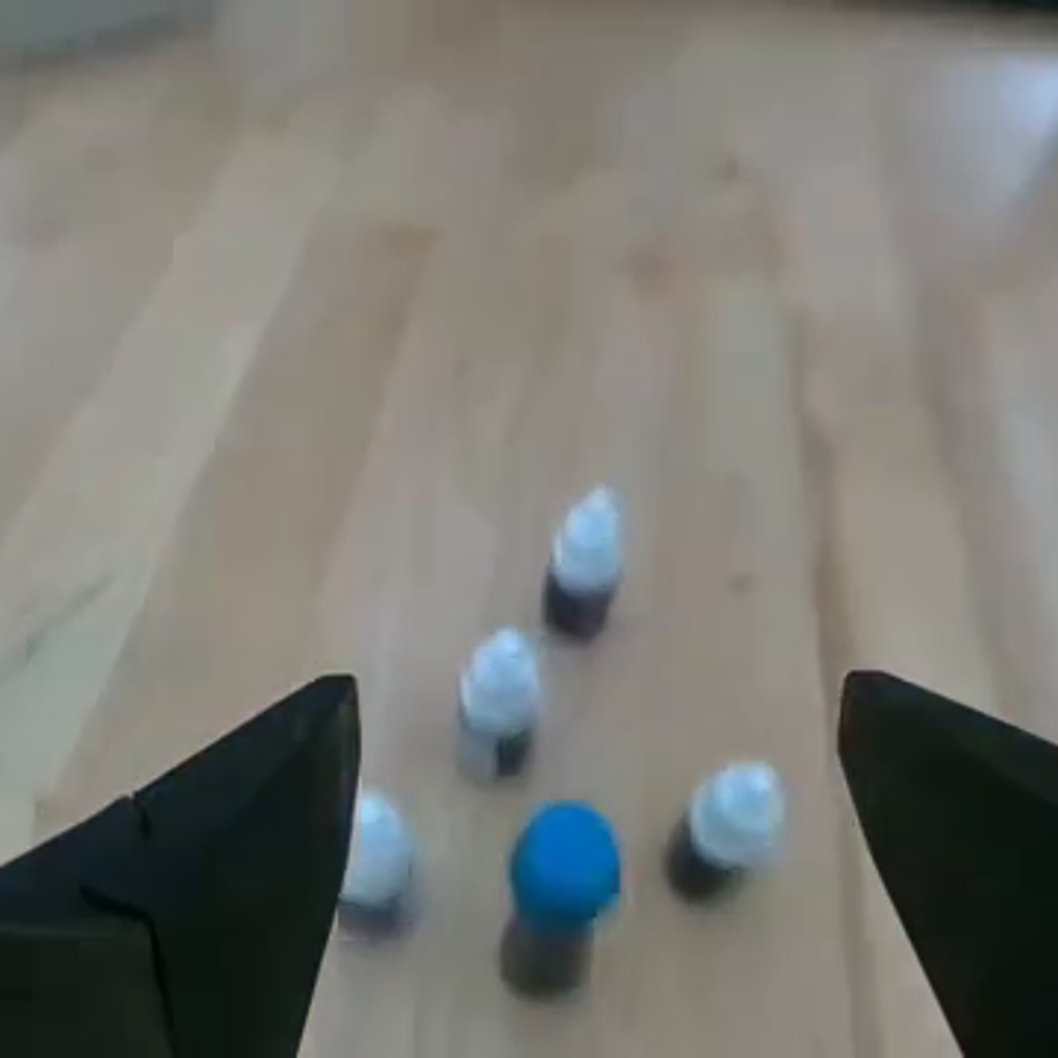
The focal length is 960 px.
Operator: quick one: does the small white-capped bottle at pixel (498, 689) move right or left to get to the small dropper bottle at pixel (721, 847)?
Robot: right
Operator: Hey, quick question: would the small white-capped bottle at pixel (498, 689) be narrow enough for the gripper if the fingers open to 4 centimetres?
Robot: yes
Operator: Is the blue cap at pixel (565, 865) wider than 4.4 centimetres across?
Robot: no
